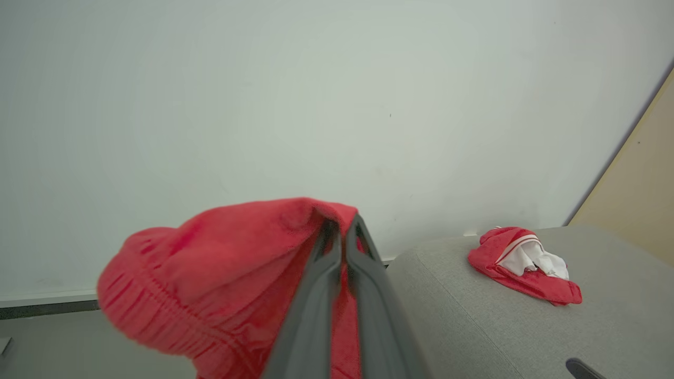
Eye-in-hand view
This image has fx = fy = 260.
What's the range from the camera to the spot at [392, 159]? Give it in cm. Maybe 77.0cm.
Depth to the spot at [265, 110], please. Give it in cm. It's roughly 57.1cm from the lens.
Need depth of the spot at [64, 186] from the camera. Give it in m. About 0.494m.
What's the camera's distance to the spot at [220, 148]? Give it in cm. Depth: 57.5cm.
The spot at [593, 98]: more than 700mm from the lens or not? yes
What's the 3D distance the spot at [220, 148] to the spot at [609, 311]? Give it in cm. Best guess: 90.8cm.
